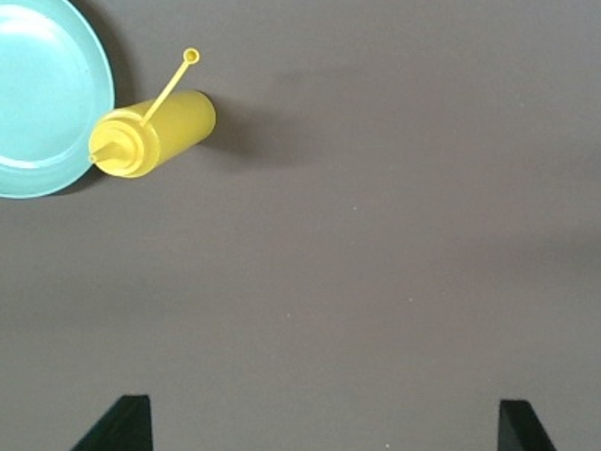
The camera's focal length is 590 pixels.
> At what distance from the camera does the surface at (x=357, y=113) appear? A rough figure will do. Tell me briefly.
The camera depth at the surface at (x=357, y=113) is 0.52 m.
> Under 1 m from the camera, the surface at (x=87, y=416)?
yes
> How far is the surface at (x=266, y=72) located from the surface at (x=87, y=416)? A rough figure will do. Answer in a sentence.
As the crow flies, the surface at (x=266, y=72) to the surface at (x=87, y=416) is 0.41 m.
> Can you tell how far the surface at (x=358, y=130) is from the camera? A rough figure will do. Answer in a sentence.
The image puts the surface at (x=358, y=130) at a depth of 0.52 m.
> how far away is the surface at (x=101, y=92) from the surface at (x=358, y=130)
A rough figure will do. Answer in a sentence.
The vector from the surface at (x=358, y=130) to the surface at (x=101, y=92) has a length of 0.23 m.
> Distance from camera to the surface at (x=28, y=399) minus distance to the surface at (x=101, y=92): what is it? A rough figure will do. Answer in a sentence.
Subtracting the depth of the surface at (x=101, y=92) from that of the surface at (x=28, y=399) gives 0.13 m.
